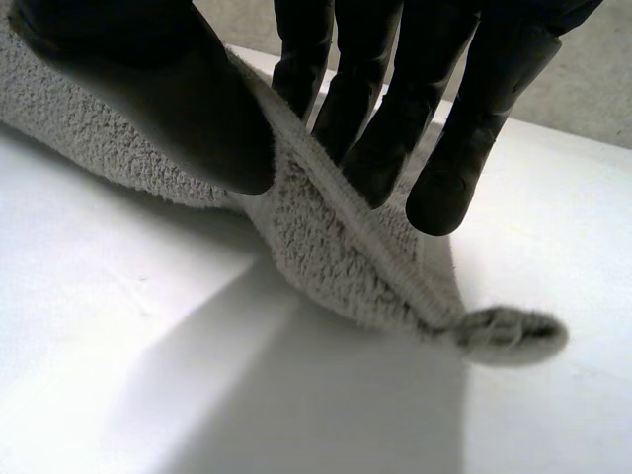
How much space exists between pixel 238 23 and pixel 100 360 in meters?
0.77

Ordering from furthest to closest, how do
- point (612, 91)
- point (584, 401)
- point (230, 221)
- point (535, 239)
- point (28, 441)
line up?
point (612, 91)
point (535, 239)
point (230, 221)
point (584, 401)
point (28, 441)

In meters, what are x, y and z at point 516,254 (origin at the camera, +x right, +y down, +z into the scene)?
(0.116, 0.012, 0.219)

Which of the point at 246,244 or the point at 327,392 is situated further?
the point at 246,244

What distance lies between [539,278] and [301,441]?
0.16 meters

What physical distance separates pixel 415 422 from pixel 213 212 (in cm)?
12.1

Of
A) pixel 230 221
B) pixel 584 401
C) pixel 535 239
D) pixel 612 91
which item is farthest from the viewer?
pixel 612 91

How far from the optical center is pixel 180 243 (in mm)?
164

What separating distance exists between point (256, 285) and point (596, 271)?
0.639 feet

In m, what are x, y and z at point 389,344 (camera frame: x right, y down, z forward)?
(0.028, 0.040, 0.142)

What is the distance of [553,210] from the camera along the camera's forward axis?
281 mm

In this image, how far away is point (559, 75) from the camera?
0.56 meters

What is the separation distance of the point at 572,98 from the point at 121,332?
25.94 inches

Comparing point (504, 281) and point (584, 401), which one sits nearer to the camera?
point (584, 401)

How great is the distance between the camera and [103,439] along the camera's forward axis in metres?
0.10

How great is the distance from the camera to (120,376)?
116 millimetres

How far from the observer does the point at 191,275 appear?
152mm

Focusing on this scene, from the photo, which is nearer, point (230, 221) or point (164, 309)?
point (164, 309)

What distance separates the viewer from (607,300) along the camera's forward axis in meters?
0.20

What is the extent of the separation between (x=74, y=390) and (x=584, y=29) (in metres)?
0.68

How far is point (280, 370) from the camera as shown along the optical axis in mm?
126

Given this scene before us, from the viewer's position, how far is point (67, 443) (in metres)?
0.10

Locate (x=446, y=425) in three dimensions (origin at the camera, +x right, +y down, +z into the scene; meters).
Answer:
(0.042, 0.060, 0.120)
